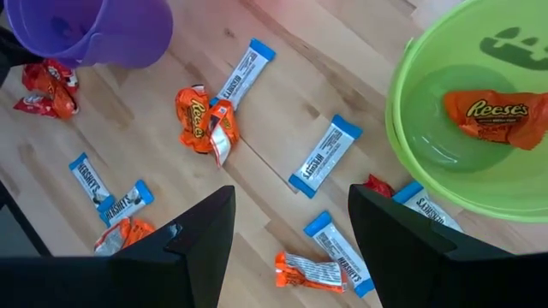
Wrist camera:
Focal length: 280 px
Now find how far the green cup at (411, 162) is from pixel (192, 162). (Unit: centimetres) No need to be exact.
about 27 cm

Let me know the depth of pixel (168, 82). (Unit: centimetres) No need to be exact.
about 37 cm

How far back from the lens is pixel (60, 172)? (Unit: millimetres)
about 436 mm

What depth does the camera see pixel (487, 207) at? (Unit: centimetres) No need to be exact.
about 18 cm

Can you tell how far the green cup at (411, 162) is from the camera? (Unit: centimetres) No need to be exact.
about 19 cm

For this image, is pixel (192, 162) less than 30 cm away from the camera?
nope

